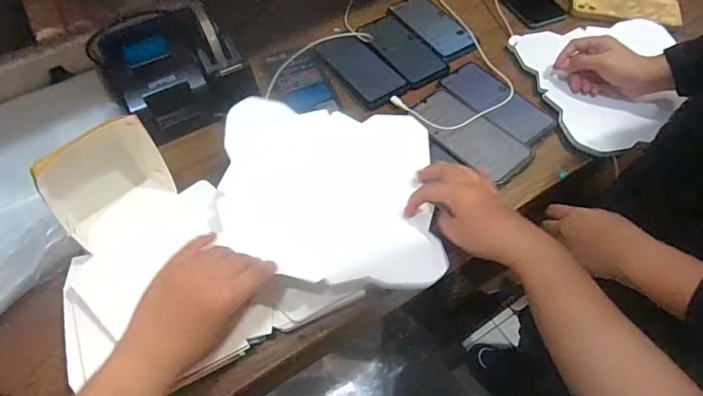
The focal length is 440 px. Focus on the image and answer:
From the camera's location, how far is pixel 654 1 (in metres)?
0.698

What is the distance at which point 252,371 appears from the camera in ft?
1.390

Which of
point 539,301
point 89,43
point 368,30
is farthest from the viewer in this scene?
point 368,30

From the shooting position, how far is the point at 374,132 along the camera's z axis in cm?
53.3

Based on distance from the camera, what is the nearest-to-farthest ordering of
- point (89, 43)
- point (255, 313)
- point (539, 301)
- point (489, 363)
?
point (539, 301) → point (255, 313) → point (89, 43) → point (489, 363)

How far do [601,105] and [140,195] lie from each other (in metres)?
0.595

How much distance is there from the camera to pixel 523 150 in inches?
21.58

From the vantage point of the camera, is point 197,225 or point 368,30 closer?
point 197,225

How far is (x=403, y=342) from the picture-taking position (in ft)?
2.852

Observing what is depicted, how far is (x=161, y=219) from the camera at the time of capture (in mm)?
488

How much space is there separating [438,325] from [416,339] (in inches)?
11.08

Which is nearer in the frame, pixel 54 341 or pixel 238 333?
pixel 238 333

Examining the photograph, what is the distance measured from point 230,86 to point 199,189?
0.149m

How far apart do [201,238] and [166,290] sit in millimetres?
62

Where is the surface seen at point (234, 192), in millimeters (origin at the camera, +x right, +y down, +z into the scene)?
(-129, -6, 479)

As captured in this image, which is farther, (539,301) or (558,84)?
(558,84)

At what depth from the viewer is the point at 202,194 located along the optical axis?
50.0cm

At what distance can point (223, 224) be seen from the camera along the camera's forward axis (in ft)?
1.528

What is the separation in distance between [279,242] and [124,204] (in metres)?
0.179

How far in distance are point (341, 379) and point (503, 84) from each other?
1.900 feet

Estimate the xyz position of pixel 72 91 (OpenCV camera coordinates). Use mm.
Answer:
(-370, -142, 580)

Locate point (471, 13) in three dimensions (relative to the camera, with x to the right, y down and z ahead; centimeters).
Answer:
(19.8, -30.3, 71.7)

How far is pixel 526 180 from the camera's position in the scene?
531 millimetres
